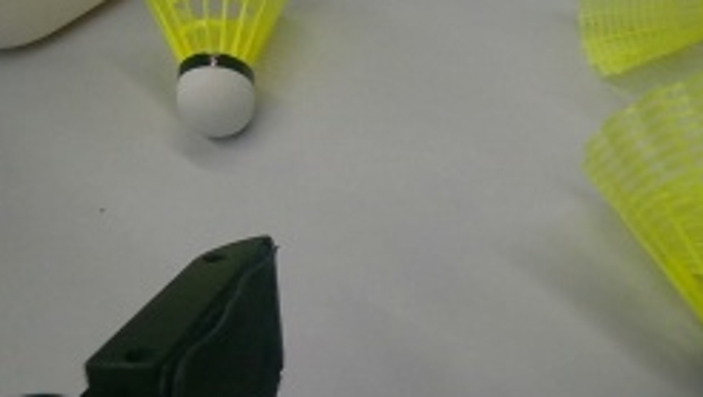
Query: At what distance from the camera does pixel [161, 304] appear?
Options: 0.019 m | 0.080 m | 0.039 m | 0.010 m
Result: 0.080 m
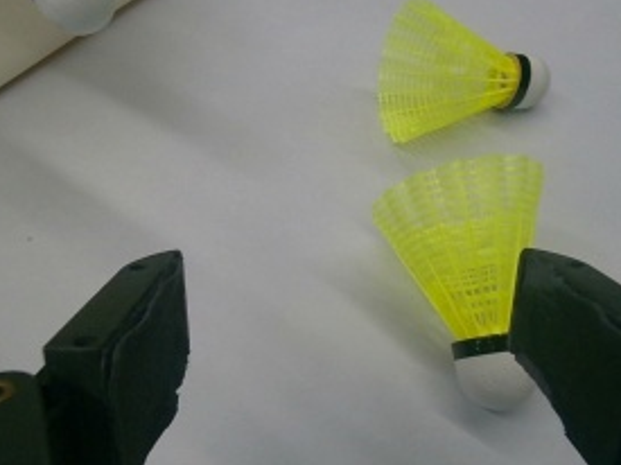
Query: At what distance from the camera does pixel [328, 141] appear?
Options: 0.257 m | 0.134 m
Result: 0.257 m
